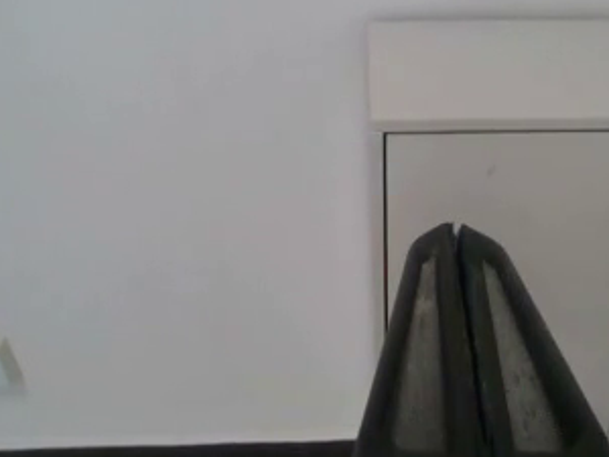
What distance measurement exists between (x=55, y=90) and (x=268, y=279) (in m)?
0.380

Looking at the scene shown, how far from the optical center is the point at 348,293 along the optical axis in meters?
1.036

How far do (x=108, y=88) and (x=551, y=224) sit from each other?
22.90 inches

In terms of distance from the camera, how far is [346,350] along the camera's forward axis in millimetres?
1101

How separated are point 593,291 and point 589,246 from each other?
2.22 inches

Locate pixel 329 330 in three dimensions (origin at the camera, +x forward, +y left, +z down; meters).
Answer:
(1.077, -0.044, 0.166)

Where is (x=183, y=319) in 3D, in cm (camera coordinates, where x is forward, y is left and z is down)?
(108.4, 18.6, 14.7)

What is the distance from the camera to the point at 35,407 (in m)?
1.215

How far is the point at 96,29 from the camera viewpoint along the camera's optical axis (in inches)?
33.60

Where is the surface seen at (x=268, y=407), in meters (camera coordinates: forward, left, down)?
(1.181, 0.060, 0.318)

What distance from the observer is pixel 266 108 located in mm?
885

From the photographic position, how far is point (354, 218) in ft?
3.093

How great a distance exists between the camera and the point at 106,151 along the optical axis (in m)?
0.937

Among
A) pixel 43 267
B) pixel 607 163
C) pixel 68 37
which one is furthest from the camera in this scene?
pixel 43 267

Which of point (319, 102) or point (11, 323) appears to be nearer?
point (319, 102)

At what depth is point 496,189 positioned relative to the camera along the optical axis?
567 mm

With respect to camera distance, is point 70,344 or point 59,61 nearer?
point 59,61

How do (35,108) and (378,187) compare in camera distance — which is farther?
(35,108)

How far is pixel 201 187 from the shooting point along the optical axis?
955 millimetres

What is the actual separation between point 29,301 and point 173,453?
15.21 inches

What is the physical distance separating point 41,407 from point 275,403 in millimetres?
405

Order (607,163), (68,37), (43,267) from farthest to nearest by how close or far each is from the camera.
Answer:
(43,267) > (68,37) > (607,163)

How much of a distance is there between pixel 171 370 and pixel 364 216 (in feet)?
1.482
